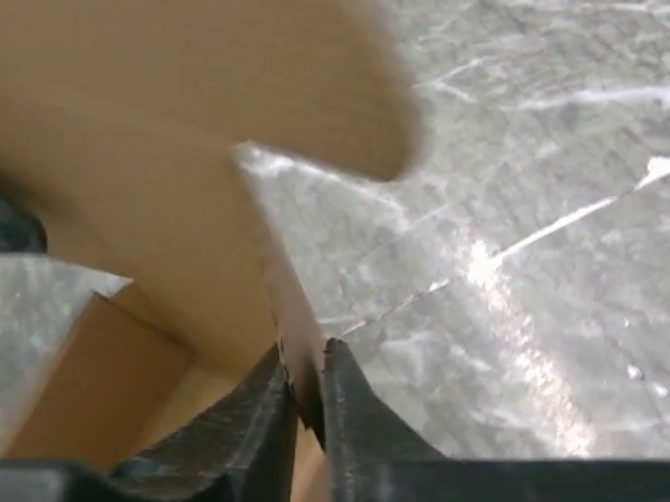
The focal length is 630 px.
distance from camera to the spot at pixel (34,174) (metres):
0.194
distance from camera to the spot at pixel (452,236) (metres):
0.283
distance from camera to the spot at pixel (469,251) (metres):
0.276
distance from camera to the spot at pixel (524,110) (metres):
0.302
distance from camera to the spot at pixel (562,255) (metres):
0.259
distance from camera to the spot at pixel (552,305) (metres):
0.251
